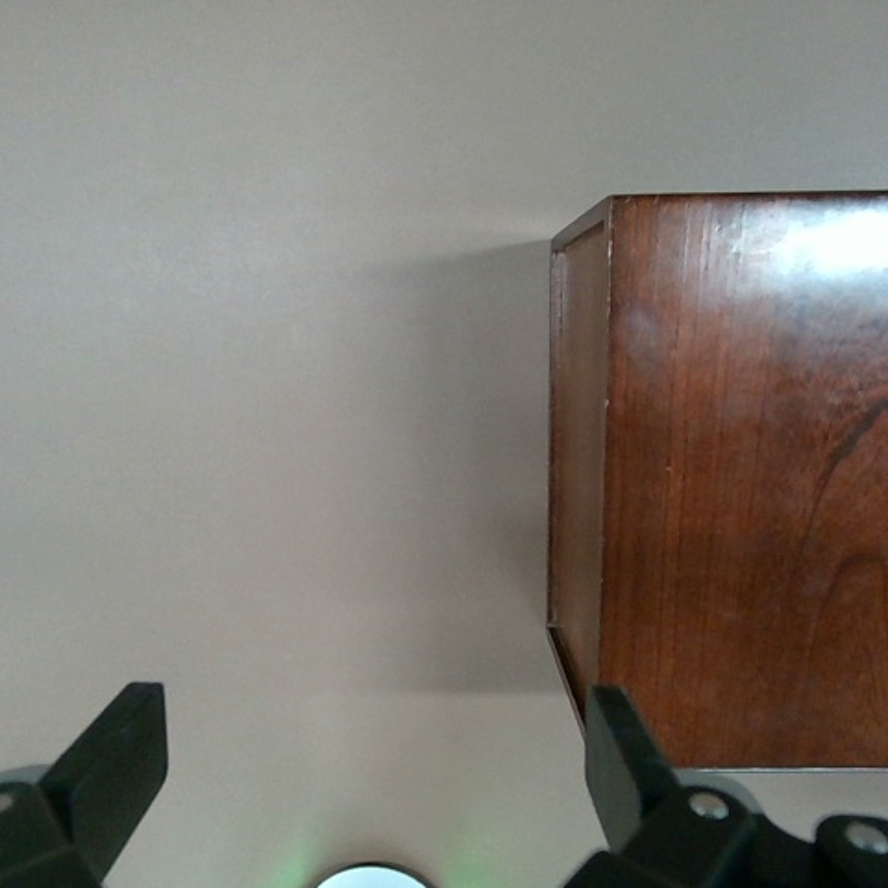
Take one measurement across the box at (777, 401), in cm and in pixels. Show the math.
True size ≈ 33.6 cm
Edges: (777, 195), (777, 766)
Apparent size = 766 − 195 = 571 px
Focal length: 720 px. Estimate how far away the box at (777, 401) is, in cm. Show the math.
Distance = focal length × true size ÷ apparent size = 720 × 33.6 ÷ 571 = 42.4 cm
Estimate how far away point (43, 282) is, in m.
0.604
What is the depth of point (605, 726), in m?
0.132
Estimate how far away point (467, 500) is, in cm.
62.7
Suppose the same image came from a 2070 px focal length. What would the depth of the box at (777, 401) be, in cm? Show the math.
Distance = focal length × true size ÷ apparent size = 2070 × 33.6 ÷ 571 = 121.8 cm
